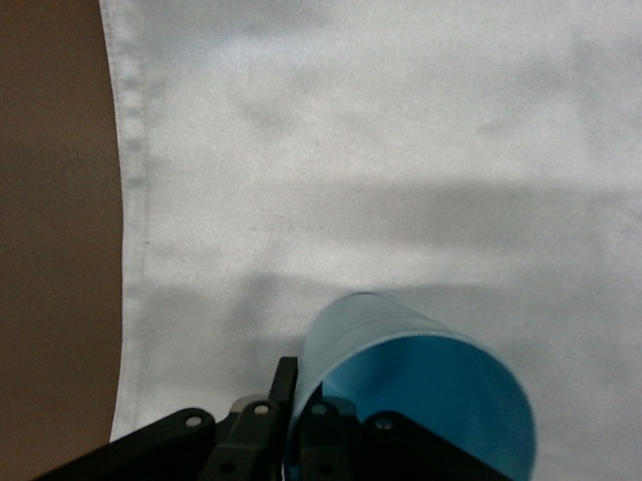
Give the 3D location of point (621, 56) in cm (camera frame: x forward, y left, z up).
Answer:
(17.9, -13.8, 8.7)

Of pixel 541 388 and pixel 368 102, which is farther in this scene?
pixel 541 388

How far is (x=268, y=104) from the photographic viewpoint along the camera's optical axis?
0.176 m

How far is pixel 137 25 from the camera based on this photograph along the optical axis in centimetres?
15.9

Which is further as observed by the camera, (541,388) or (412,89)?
(541,388)

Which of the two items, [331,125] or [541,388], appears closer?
[331,125]

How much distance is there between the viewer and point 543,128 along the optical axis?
0.183 metres

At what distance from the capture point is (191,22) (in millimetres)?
162

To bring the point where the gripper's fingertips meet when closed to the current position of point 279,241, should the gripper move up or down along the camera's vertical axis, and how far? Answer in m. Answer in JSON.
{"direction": "up", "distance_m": 0.064}

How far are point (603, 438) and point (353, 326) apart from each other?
0.526 feet

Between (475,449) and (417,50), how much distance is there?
0.571ft

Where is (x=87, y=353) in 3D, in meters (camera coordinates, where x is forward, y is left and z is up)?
(0.195, 0.119, -0.055)

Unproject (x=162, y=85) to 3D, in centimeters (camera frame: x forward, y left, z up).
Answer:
(17.0, 7.1, 7.0)

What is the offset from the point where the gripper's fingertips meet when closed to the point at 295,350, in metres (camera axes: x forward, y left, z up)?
(0.030, 0.004, 0.010)

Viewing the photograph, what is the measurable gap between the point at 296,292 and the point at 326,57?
109 millimetres

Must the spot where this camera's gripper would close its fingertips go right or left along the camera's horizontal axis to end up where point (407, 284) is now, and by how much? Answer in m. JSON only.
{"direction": "right", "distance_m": 0.051}

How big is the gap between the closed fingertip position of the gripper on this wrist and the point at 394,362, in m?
0.057

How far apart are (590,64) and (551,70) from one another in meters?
0.018

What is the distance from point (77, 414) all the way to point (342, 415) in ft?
0.512

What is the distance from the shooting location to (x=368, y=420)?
113 millimetres

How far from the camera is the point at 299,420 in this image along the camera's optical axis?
0.117 m

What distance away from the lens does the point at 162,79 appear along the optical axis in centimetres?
16.9

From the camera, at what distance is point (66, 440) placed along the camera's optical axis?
0.200 metres

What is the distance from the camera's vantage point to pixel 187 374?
19.3cm

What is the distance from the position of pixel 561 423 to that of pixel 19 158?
0.301 m
